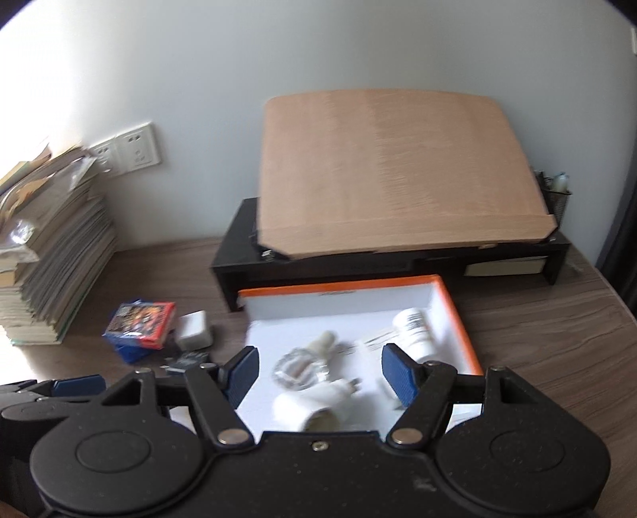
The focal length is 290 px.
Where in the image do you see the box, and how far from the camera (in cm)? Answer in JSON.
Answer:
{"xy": [446, 309], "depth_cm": 29.0}

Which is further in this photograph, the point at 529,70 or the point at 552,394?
the point at 529,70

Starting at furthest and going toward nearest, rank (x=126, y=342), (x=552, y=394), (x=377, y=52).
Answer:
(x=377, y=52)
(x=126, y=342)
(x=552, y=394)

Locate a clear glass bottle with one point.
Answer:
(303, 365)

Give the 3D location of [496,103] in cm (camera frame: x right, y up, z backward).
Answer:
(29.6, 29.5, -36.9)

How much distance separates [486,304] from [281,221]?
277 millimetres

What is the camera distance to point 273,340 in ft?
1.090

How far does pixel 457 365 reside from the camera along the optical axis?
0.259m

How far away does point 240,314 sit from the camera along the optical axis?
0.374m

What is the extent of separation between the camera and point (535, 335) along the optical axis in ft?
0.955

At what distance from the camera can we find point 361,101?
14.97 inches

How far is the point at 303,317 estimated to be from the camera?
1.158 feet

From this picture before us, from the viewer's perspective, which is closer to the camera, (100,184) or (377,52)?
(377,52)

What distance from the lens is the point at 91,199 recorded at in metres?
0.468

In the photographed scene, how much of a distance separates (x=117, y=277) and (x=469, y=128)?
65.8cm

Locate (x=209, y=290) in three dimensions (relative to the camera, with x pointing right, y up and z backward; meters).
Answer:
(-0.165, -0.017, -0.418)

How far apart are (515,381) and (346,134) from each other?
0.370 metres

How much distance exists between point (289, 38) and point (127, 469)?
0.498 m

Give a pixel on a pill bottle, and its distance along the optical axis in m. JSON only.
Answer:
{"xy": [414, 333], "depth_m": 0.252}

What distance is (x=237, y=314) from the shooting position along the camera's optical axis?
374 mm
